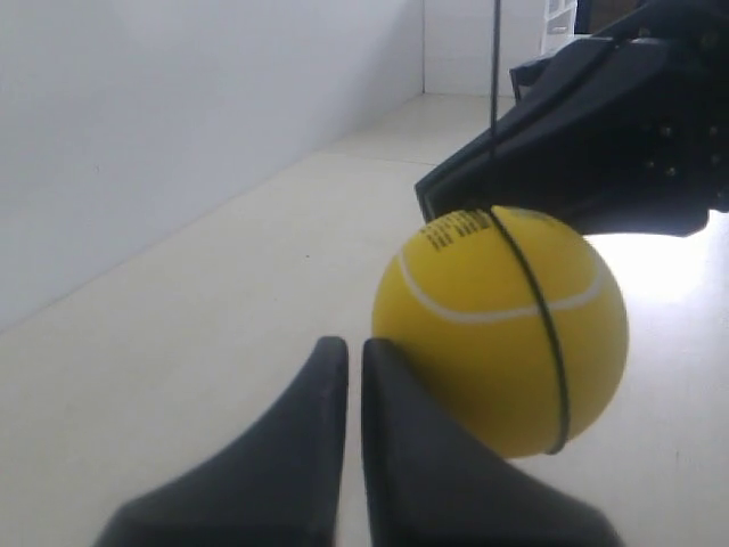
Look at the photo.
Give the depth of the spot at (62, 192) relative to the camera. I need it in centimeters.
Estimated at 50.5 cm.
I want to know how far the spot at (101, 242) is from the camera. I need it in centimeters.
55.4 cm from the camera.
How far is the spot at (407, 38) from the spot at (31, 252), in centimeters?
approx 75.7 cm
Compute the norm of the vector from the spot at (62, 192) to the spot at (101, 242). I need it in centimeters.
I'd say 6.7 cm.
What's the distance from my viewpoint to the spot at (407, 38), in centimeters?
The camera is 102.8 cm from the spot at (407, 38).
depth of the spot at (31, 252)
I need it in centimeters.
It's about 49.2 cm away.
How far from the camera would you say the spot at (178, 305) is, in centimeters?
The depth is 50.1 cm.
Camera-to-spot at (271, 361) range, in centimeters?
Depth: 42.2 cm.
